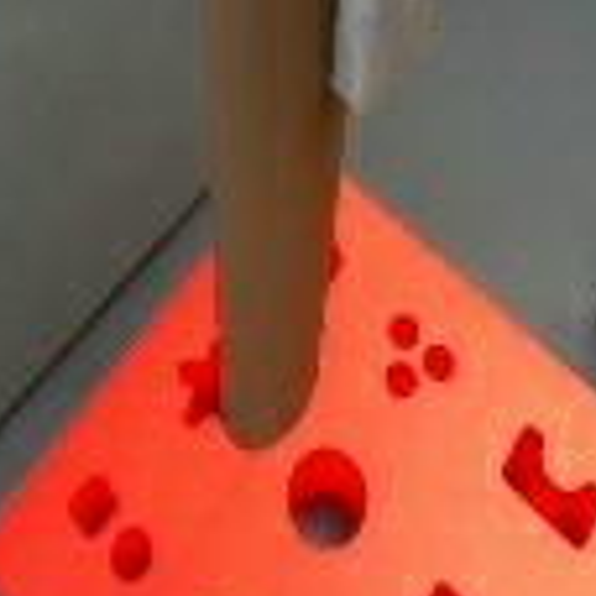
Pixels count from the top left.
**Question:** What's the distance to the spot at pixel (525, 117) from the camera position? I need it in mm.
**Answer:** 533

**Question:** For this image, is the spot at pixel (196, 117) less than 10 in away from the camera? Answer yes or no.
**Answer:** No.

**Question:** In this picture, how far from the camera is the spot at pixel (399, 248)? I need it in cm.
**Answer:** 43.2

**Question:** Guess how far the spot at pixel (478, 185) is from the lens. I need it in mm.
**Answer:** 511

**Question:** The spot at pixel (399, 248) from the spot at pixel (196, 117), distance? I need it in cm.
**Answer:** 14.2

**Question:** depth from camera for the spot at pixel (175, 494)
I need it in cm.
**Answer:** 37.9

